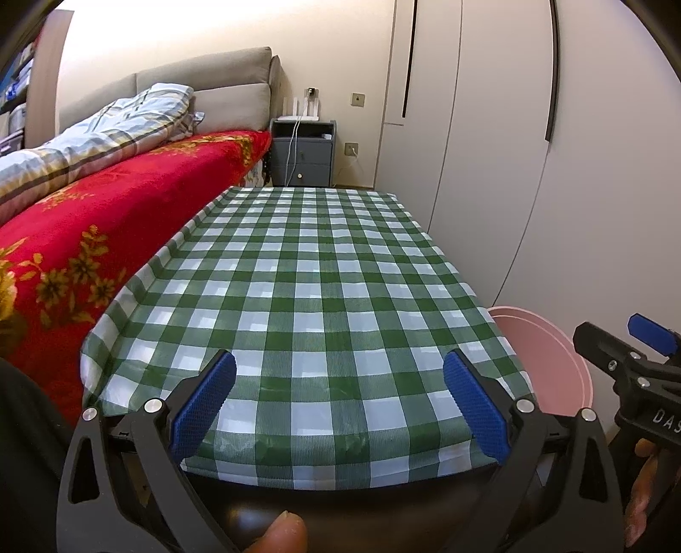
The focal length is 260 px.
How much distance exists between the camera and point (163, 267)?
330 millimetres

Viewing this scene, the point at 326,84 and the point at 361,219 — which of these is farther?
the point at 326,84

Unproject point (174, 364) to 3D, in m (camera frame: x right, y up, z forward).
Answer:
(-0.161, -0.084, 0.206)

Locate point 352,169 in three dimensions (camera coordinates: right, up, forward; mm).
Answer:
(76, 724, 1651)

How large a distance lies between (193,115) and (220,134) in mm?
279

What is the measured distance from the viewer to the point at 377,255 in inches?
16.50

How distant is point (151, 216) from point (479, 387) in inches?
17.33

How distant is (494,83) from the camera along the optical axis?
44.7cm

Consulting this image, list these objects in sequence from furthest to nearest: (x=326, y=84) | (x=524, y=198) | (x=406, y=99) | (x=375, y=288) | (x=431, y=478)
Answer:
(x=326, y=84) → (x=406, y=99) → (x=524, y=198) → (x=375, y=288) → (x=431, y=478)

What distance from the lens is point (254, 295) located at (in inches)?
12.19

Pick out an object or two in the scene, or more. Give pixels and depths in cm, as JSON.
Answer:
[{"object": "green-checked tablecloth", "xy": [315, 289], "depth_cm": 33.0}]

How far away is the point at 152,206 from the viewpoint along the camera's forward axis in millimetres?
324

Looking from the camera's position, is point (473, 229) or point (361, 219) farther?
point (473, 229)

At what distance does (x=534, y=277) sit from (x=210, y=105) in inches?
60.29

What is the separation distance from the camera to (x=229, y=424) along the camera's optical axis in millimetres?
170

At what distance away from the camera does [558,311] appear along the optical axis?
35.9cm

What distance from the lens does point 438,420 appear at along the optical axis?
0.617 feet

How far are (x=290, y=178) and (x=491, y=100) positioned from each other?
1047mm
